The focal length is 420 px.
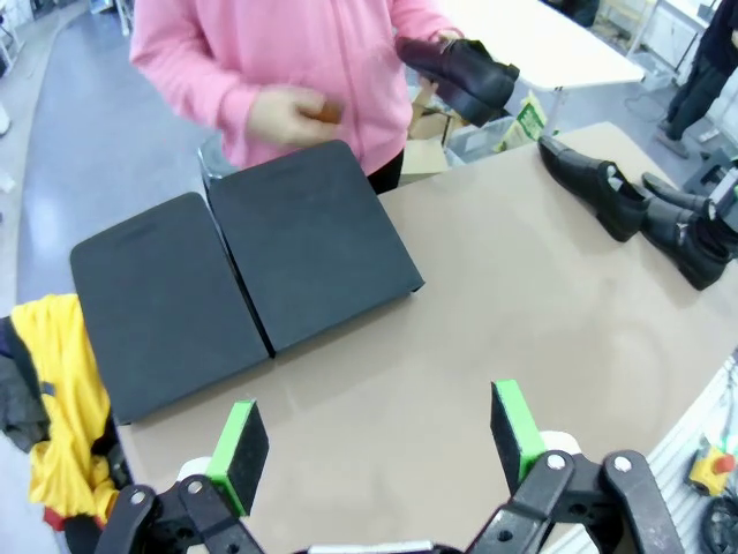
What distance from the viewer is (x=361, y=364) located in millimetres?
553

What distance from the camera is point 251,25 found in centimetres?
48.4

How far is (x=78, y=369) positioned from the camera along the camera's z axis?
677 millimetres

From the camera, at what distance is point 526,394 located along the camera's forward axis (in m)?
0.541

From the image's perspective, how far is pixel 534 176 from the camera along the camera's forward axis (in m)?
0.760

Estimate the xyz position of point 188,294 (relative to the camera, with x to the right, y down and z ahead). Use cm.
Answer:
(-22.9, 1.3, 49.0)

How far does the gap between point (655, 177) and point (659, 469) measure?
2.008 ft

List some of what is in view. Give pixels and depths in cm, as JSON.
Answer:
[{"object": "yellow cloth", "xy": [58, 381], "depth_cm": 67.4}, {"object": "stand", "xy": [311, 237], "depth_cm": 54.3}]

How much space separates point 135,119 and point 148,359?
245.4 cm

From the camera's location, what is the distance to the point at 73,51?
2829 millimetres

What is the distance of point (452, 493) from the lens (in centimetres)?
47.1

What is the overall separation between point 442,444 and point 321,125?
0.467 meters

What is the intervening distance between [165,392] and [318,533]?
9.81 inches

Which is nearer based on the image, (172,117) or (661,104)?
(172,117)

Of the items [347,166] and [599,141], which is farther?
[599,141]

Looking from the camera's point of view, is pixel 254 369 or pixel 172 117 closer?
pixel 254 369

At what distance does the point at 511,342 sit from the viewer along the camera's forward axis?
1.906ft

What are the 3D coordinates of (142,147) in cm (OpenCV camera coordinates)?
(-134.1, -80.0, 210.8)
